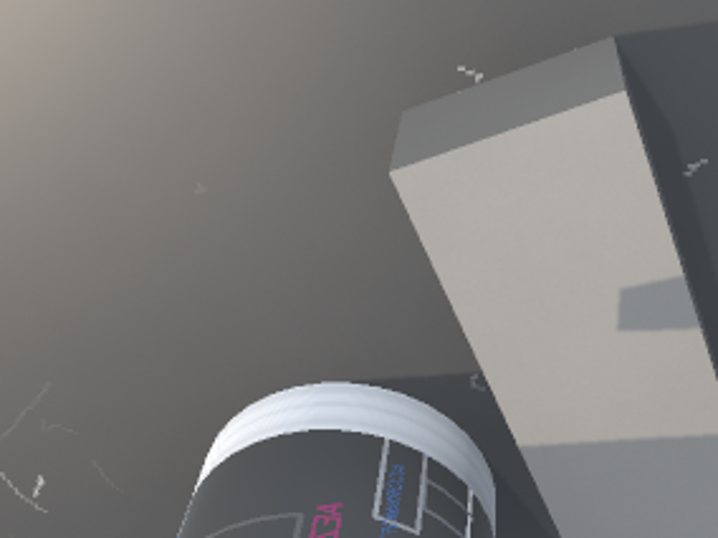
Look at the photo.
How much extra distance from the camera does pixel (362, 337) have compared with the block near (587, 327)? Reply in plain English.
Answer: It's 1.4 in farther away.
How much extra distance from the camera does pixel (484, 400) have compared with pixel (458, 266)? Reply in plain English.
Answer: It's 1.6 in farther away.
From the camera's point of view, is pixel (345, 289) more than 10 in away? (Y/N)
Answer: N
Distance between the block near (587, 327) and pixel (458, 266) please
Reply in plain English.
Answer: Straight line: 0.9 in.
